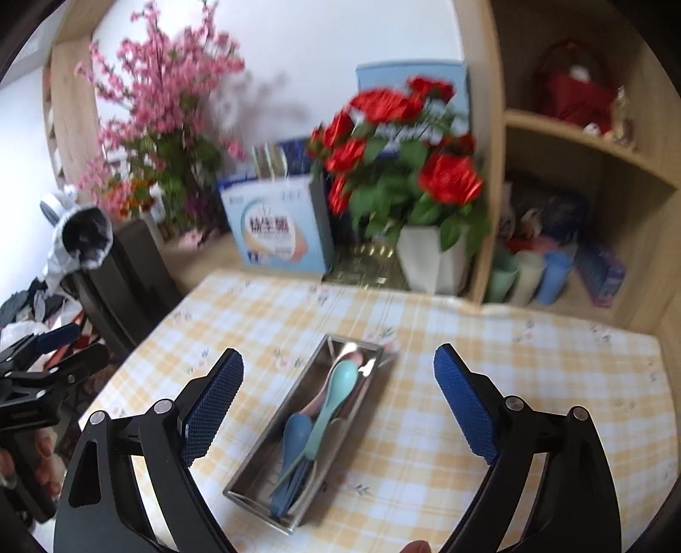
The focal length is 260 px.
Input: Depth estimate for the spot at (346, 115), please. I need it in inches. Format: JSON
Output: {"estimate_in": 14}
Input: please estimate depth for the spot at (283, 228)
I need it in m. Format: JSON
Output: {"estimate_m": 0.63}
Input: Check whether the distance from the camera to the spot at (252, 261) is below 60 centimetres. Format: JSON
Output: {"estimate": false}
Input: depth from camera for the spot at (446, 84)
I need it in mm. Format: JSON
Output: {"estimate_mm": 285}
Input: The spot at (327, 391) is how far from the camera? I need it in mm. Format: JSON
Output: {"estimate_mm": 348}
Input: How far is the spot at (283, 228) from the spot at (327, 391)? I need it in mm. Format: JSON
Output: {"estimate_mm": 416}
